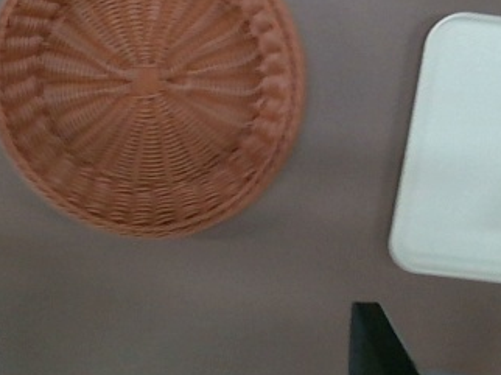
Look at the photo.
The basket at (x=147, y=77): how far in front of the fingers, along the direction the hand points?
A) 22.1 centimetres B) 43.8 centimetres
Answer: B) 43.8 centimetres
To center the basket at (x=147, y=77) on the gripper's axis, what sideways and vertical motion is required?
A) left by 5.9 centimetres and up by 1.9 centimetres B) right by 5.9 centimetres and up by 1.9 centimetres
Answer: A) left by 5.9 centimetres and up by 1.9 centimetres
